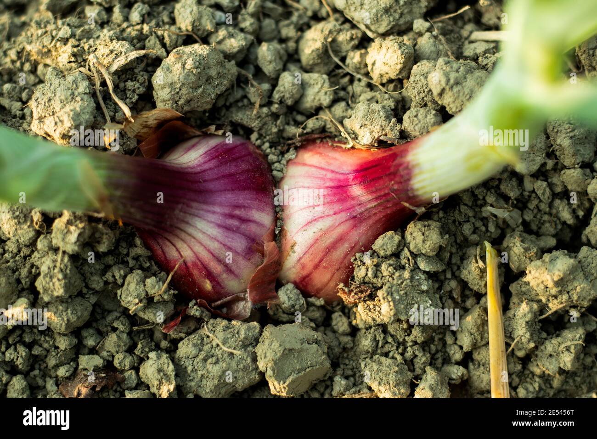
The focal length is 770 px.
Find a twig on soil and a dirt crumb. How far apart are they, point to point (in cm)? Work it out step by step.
Twig on soil: at (358, 75), depth ~ 26.6 cm
Dirt crumb: at (292, 358), depth ~ 23.3 cm
Offset in the image plane ~ 9.5 cm
Depth offset = 26.6 - 23.3 = 3.3 cm
Straight-line distance = sqrt(offset in the image plane**2 + depth offset**2) = sqrt(9.5**2 + 3.3**2) = 10.1 cm
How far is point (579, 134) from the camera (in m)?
0.244
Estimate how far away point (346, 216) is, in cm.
24.0
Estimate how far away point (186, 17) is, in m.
0.259
